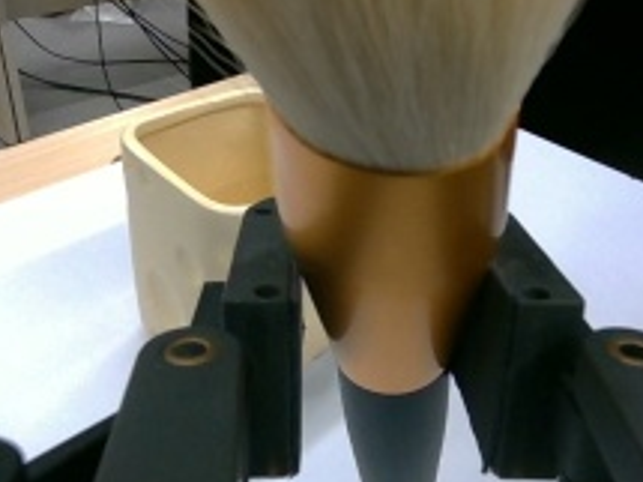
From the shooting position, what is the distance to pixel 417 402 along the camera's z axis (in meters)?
0.097

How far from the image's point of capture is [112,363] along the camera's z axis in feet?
0.995

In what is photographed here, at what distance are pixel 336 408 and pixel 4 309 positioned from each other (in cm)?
17.2

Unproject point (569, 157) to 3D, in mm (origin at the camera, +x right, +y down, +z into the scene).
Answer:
(193, -65, 501)

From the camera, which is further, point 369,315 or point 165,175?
point 165,175

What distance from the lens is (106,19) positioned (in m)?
2.269

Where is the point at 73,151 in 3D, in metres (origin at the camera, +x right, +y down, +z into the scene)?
(-0.187, -0.068, 0.487)

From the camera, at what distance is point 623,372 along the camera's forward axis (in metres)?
0.069

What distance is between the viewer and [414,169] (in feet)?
0.231

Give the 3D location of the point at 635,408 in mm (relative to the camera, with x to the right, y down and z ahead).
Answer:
(30, 16, 63)

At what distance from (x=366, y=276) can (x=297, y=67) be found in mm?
29

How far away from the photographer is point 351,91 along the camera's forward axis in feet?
0.208

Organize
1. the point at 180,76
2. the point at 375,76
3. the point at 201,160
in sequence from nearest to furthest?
1. the point at 375,76
2. the point at 201,160
3. the point at 180,76

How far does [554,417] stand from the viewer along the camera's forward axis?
0.080 metres

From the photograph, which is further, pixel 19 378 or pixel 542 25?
pixel 19 378

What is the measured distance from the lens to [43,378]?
294mm

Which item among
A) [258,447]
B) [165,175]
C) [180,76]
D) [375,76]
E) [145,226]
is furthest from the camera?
[180,76]

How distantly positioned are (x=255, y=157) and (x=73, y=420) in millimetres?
141

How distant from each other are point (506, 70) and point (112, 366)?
0.275 meters

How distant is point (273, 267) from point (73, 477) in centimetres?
3.4

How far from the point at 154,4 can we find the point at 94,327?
1759 millimetres

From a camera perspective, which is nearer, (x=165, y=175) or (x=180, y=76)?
(x=165, y=175)

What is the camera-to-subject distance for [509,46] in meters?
0.062
